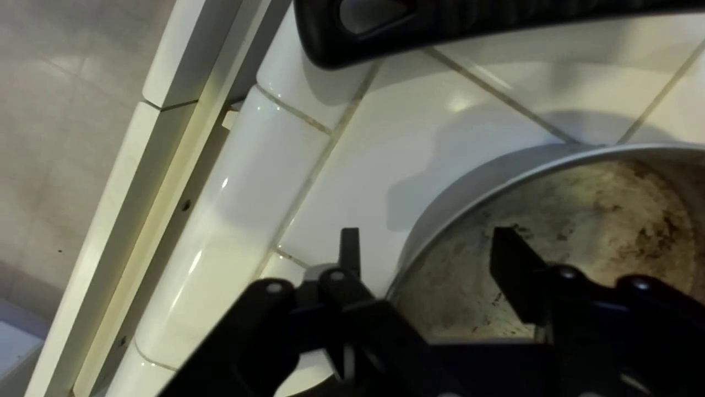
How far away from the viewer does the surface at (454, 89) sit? 16.3 cm
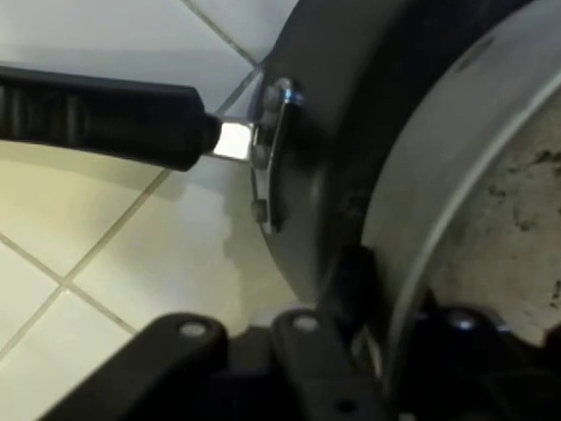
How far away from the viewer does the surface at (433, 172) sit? 14.7 cm
